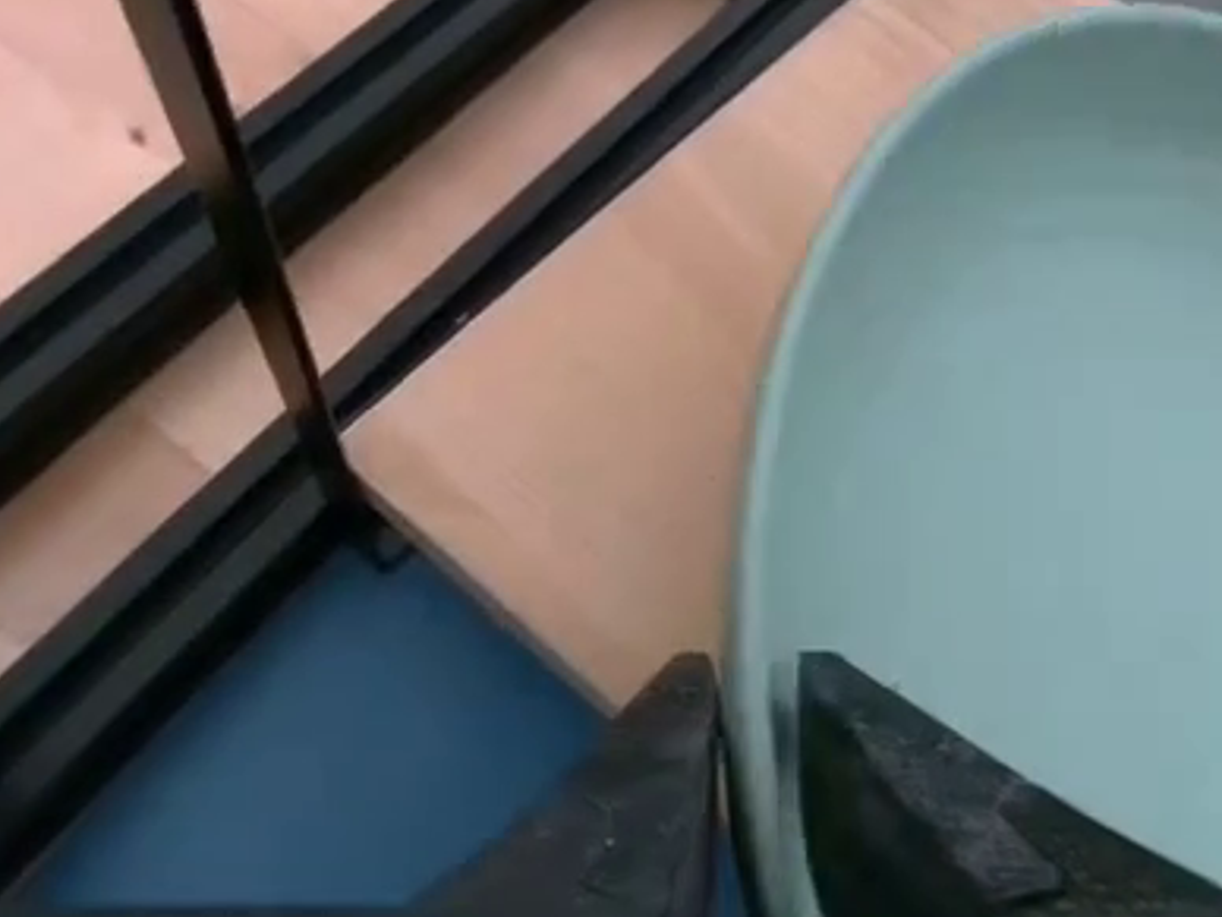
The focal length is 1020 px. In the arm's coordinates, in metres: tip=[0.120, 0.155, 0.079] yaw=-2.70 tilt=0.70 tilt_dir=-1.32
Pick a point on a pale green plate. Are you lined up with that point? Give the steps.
Pale green plate: pixel (1204, 493)
Spot straight below the gripper: (758, 709)
Offset right in the image ≈ 0.087 m
Offset up in the image ≈ 0.044 m
Image right, in the arm's axes = (cos(yaw), sin(yaw)) = (cos(-2.70), sin(-2.70)) = (-0.904, -0.427)
Image up, in the arm's axes = (-sin(yaw), cos(yaw)) = (0.427, -0.904)
Move = offset right × image right + offset up × image up = 0.087 × (-0.904, -0.427) + 0.044 × (0.427, -0.904) = (-0.060, -0.077) m
Target = tip + move = (0.120, 0.155) + (-0.060, -0.077) = (0.060, 0.078) m
Distance to move = √((-0.060)² + (-0.077)²) = 0.098 m
Lined up (within 0.02 m)? 0.098 ≥ 0.02, so no
